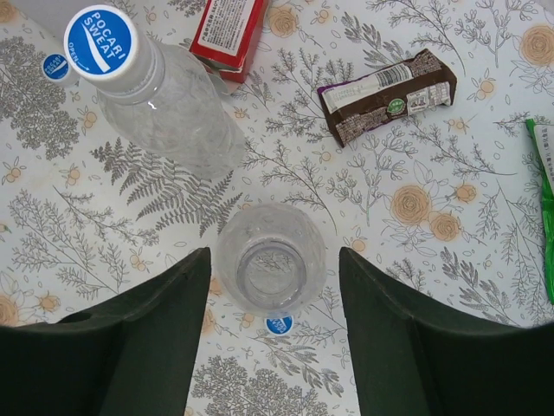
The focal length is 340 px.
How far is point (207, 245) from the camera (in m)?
0.340
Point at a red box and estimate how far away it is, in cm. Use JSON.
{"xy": [229, 30], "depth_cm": 29.7}
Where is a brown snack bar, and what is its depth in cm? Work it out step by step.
Pixel: (389, 91)
Edge pixels: (325, 120), (453, 73)
Apparent size = √((453 − 325)² + (120 − 73)²) = 136 px
Actual size ≈ 12.6 cm
Depth = focal length × actual size / apparent size = 340 × 12.6 / 136 = 31.5 cm
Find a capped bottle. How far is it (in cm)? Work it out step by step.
Pixel: (160, 104)
Edge pixels: (126, 139), (181, 48)
Apparent size = √((181 − 126)² + (139 − 48)²) = 106 px
Actual size ≈ 5.4 cm
Depth = focal length × actual size / apparent size = 340 × 5.4 / 106 = 17.3 cm
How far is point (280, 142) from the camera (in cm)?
33.8
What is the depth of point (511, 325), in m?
0.346
